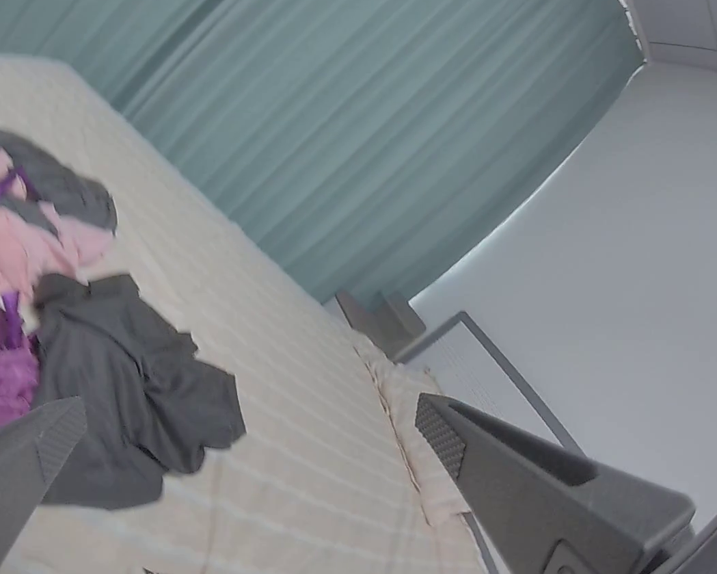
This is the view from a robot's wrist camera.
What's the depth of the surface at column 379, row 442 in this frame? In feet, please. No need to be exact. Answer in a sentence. The surface at column 379, row 442 sits 3 feet from the camera.
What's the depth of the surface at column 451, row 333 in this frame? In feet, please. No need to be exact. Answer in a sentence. The surface at column 451, row 333 sits 6 feet from the camera.
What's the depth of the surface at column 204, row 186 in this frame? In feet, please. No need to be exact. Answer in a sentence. The surface at column 204, row 186 sits 5 feet from the camera.
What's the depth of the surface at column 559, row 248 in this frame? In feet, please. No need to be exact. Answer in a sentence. The surface at column 559, row 248 sits 6 feet from the camera.
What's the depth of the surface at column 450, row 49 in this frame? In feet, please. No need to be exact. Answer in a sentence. The surface at column 450, row 49 sits 5 feet from the camera.
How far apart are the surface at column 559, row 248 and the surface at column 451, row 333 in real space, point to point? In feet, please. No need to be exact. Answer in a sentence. Measured point to point, the surface at column 559, row 248 and the surface at column 451, row 333 are 2 feet apart.
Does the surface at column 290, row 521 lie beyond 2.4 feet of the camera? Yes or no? No
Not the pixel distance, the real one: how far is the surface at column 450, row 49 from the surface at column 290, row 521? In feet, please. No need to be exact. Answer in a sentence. The Euclidean distance from the surface at column 450, row 49 to the surface at column 290, row 521 measures 6 feet.
